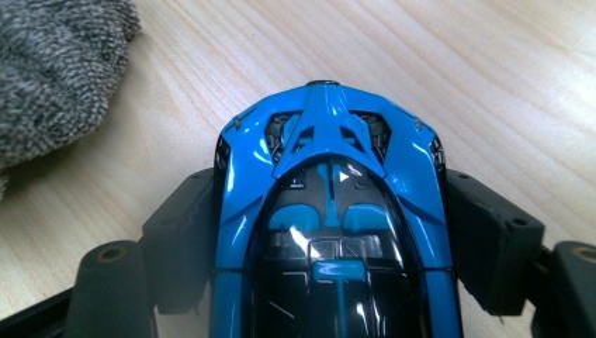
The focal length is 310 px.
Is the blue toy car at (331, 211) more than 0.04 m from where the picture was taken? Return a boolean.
true
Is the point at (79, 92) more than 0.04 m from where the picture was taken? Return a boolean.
true
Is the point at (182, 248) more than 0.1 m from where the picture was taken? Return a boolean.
false
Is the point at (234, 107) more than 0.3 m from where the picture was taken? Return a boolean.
false
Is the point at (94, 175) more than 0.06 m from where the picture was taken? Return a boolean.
true
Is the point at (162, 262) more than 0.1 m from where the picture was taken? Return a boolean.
false
